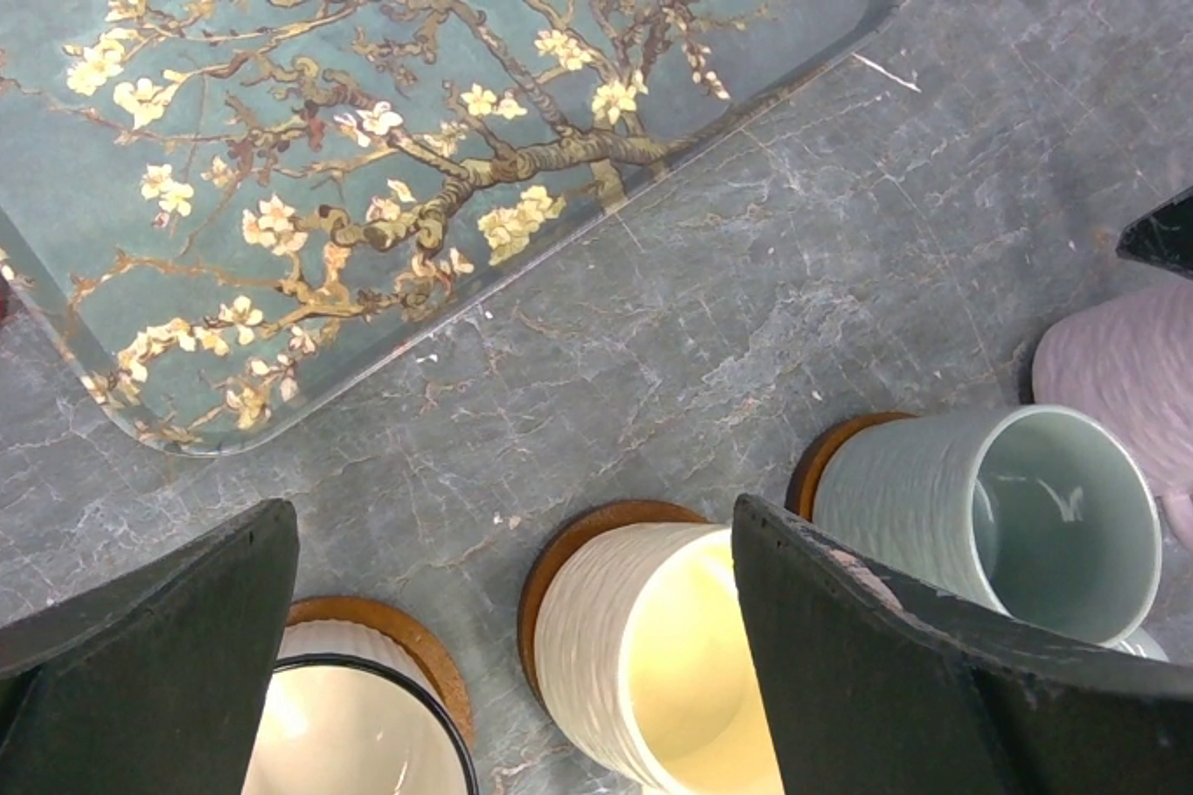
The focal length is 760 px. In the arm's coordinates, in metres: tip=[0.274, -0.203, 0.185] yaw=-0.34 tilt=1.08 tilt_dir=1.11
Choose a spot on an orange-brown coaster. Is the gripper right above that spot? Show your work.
Orange-brown coaster: at (357, 610)
Where the gripper would land: (427, 540)
Gap right in the picture: about -0.029 m
Gap up in the picture: about -0.027 m
Picture right, in the arm's axes = (cos(yaw), sin(yaw)) = (cos(-0.34), sin(-0.34)) = (0.943, -0.333)
Picture up, in the arm's axes = (-sin(yaw), cos(yaw)) = (0.333, 0.943)
Move = gap right * picture right + gap up * picture up = -0.029 * (0.943, -0.333) + (-0.027) * (0.333, 0.943) = (-0.036, -0.016) m
Goal = tip + move = (0.274, -0.203) + (-0.036, -0.016) = (0.238, -0.219) m
Distance to move = sqrt((-0.036)^2 + (-0.016)^2) = 0.039 m
Lined up (within 0.02 m)? 0.039 >= 0.02, so no
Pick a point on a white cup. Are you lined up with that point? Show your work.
White cup: at (648, 689)
Where the gripper would land: (427, 540)
Gap right in the picture: about 0.094 m
Gap up in the picture: about -0.063 m
Picture right, in the arm's axes = (cos(yaw), sin(yaw)) = (cos(-0.34), sin(-0.34)) = (0.943, -0.333)
Picture up, in the arm's axes = (-sin(yaw), cos(yaw)) = (0.333, 0.943)
Move = gap right * picture right + gap up * picture up = 0.094 * (0.943, -0.333) + (-0.063) * (0.333, 0.943) = (0.068, -0.091) m
Goal = tip + move = (0.274, -0.203) + (0.068, -0.091) = (0.342, -0.294) m
Distance to move = sqrt(0.068^2 + (-0.091)^2) = 0.114 m
Lined up (within 0.02 m)? 0.114 >= 0.02, so no
